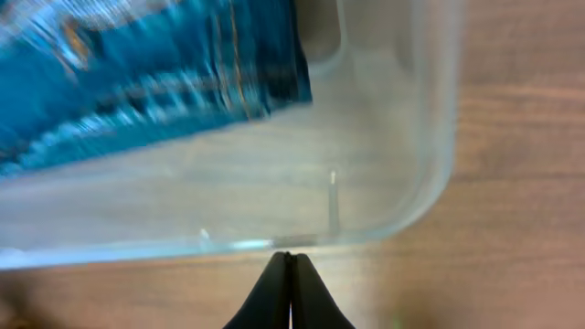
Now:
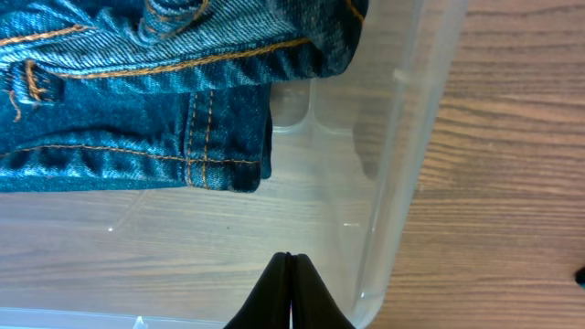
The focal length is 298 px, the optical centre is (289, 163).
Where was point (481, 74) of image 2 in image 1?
[506, 59]
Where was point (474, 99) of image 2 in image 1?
[500, 84]
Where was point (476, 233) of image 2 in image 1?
[508, 215]
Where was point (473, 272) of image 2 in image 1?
[507, 253]
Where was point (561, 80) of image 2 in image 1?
out of view
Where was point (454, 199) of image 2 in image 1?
[483, 183]
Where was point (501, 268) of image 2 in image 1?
[536, 248]
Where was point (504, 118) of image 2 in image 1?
[532, 100]
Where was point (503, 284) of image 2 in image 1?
[539, 264]
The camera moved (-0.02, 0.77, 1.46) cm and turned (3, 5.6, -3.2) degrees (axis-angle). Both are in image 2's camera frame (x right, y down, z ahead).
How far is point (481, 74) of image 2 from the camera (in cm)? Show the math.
In image 1: (506, 59)
Lens distortion: small
Corrected for the turn = (506, 59) rotated by (-3, -5.6, 3.2) degrees = (466, 93)
Shift in y = 93 - 74 = 19 px
Pixels from centre = 93 - 163 = -70 px
Depth = (focal length * move down - pixels from centre * move ahead) / shift = (298 * 0.77 - (-70) * 1.46) / 19 = (229.46 - (-102.2)) / 19 = 331.66 / 19 = 17.5 cm
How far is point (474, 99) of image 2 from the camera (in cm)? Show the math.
In image 1: (500, 84)
Lens distortion: small
Corrected for the turn = (500, 84) rotated by (-3, -5.6, 3.2) degrees = (460, 115)
Shift in y = 115 - 99 = 16 px
Pixels from centre = 115 - 163 = -48 px
Depth = (focal length * move down - pixels from centre * move ahead) / shift = (298 * 0.77 - (-48) * 1.46) / 16 = (229.46 - (-70.08)) / 16 = 299.54 / 16 = 18.7 cm
